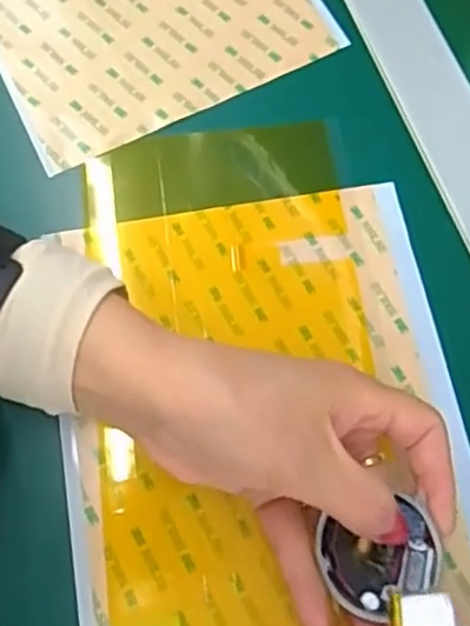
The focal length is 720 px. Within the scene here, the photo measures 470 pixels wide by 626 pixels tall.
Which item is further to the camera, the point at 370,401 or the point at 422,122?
the point at 422,122

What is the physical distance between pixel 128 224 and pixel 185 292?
0.138 ft

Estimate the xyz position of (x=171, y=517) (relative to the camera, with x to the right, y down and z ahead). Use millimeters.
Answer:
(-27, 83, 315)

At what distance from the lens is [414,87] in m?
0.348

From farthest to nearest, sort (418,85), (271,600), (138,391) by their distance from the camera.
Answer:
(418,85) > (271,600) > (138,391)

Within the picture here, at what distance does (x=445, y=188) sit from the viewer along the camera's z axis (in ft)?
1.169

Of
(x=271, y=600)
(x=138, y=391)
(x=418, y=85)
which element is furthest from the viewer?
(x=418, y=85)

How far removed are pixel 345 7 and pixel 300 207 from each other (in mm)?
118

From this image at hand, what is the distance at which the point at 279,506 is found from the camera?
29.3 cm

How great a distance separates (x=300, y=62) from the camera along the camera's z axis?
36.2cm

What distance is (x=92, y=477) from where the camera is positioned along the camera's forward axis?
0.313m

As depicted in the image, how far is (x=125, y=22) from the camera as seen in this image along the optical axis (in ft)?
1.183

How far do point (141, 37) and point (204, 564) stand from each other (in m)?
0.250

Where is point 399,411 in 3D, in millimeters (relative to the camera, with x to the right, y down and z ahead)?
(61, 35, 285)

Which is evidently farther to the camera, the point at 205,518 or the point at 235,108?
the point at 235,108

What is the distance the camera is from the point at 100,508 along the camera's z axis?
1.023ft

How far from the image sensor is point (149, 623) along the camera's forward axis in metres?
0.306

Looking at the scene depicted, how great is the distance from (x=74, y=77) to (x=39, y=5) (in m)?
0.049

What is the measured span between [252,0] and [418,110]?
10.6 cm

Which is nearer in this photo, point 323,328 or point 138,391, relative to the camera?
point 138,391

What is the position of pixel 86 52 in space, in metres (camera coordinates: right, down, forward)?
(-0.077, -0.135, 0.355)

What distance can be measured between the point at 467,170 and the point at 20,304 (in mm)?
220

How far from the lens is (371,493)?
0.262m
